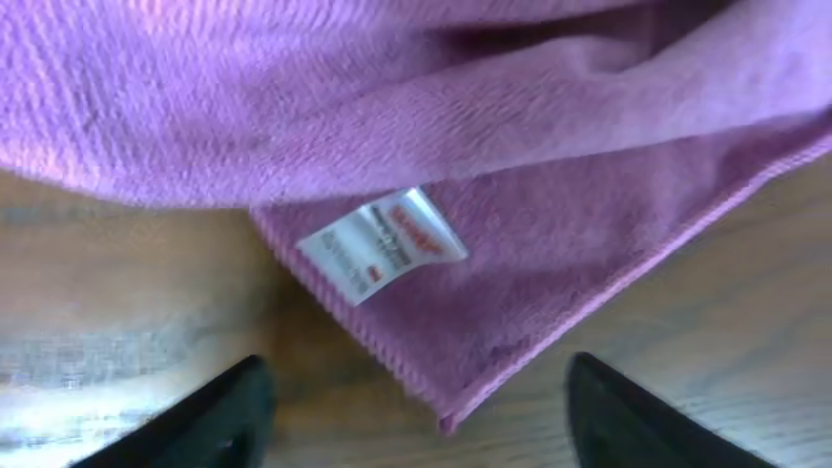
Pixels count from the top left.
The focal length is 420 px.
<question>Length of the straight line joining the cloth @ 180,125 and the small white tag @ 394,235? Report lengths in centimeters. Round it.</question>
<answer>About 5 centimeters.</answer>
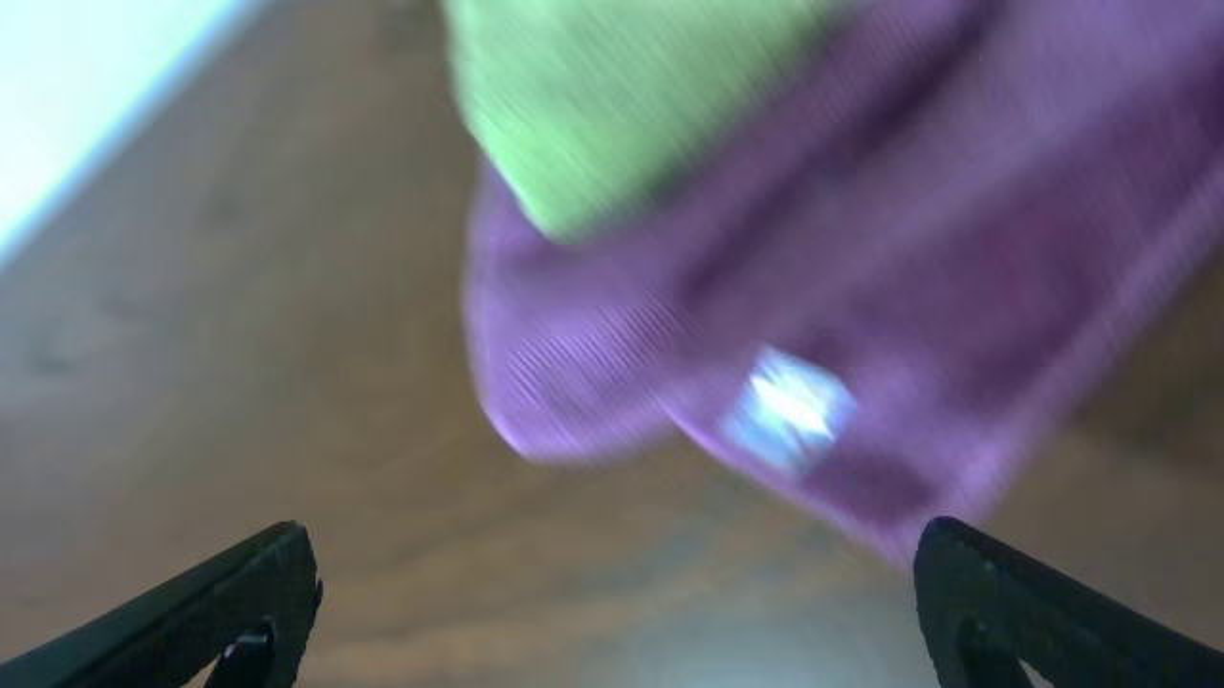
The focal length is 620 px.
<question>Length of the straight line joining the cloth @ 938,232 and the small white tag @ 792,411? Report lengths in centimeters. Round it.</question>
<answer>About 6 centimeters.</answer>
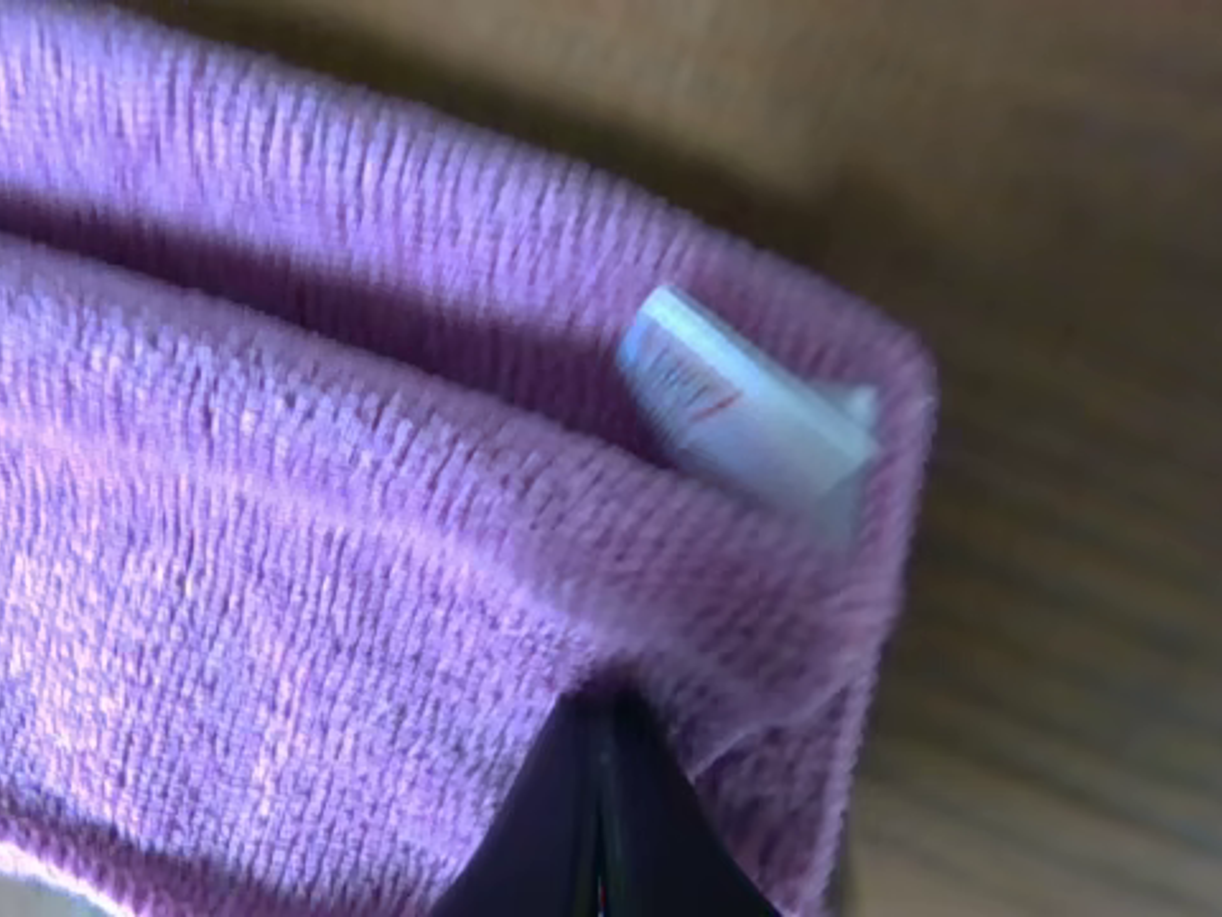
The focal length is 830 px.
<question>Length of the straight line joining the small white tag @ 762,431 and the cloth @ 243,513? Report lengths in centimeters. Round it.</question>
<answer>About 6 centimeters.</answer>
